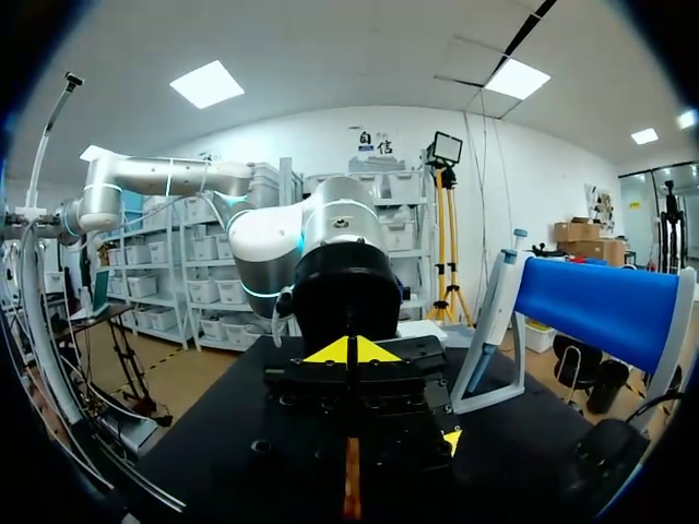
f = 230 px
Give me the difference in range between the spot at 309,124 and the spot at 389,66, the first being farther. No need to be exact.
Answer: Along the optical axis, the spot at 309,124 is offset behind the spot at 389,66 by 0.7 metres.
Checking: how far is the spot at 495,166 from my camera right now? No need to be exact.
Answer: The image puts the spot at 495,166 at a depth of 2.3 metres.
What's the depth to the spot at 510,117? No need to be exact.
Answer: The depth at the spot at 510,117 is 2.1 metres.
Depth to the spot at 265,135, please. No need to be exact.
Answer: The distance between the lens and the spot at 265,135 is 2.3 metres.
